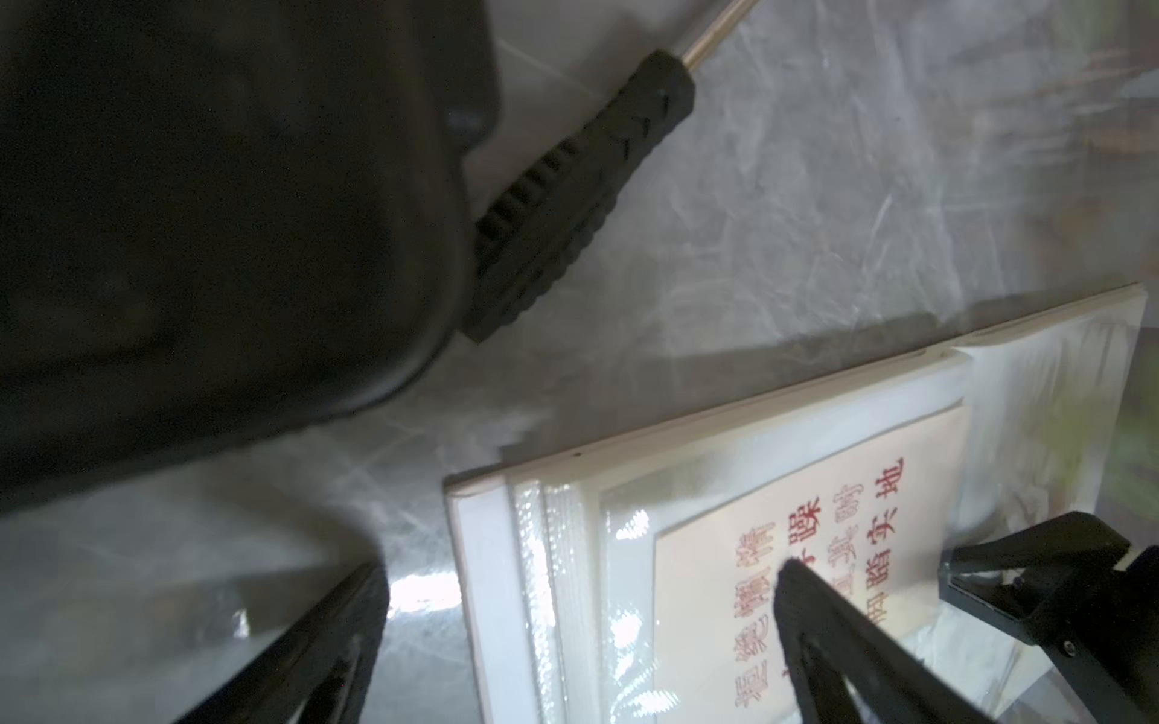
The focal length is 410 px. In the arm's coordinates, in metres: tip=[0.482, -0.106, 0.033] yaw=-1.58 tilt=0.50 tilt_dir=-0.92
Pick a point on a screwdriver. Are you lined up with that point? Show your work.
Screwdriver: pixel (541, 222)
Going straight down, the gripper lands at: (548, 538)
Gap right in the picture ≈ -0.007 m
Gap up in the picture ≈ 0.077 m
Picture right, in the arm's axes = (cos(yaw), sin(yaw)) = (cos(-1.58), sin(-1.58)) = (-0.009, -1.000)
Picture up, in the arm's axes = (-sin(yaw), cos(yaw)) = (1.000, -0.009)
Move = gap right × picture right + gap up × picture up = -0.007 × (-0.009, -1.000) + 0.077 × (1.000, -0.009) = (0.077, 0.006) m
New position = tip + move = (0.482, -0.106) + (0.077, 0.006) = (0.559, -0.100) m
Distance to move = √(0.077² + 0.006²) = 0.077 m
Lined up (within 0.02 m)? 0.077 ≥ 0.02, so no
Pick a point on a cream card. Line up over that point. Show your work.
Cream card: pixel (855, 514)
Going straight down, the gripper lands at: (548, 538)
Gap right in the picture ≈ 0.131 m
Gap up in the picture ≈ -0.022 m (measured parallel to the ground, though from here the point appears above the landing spot)
Picture right, in the arm's axes = (cos(yaw), sin(yaw)) = (cos(-1.58), sin(-1.58)) = (-0.009, -1.000)
Picture up, in the arm's axes = (-sin(yaw), cos(yaw)) = (1.000, -0.009)
Move = gap right × picture right + gap up × picture up = 0.131 × (-0.009, -1.000) + (-0.022) × (1.000, -0.009) = (-0.023, -0.131) m
New position = tip + move = (0.482, -0.106) + (-0.023, -0.131) = (0.459, -0.237) m
Distance to move = √((-0.023)² + (-0.131)²) = 0.133 m
Already lined up (within 0.02 m)? 0.133 ≥ 0.02, so no
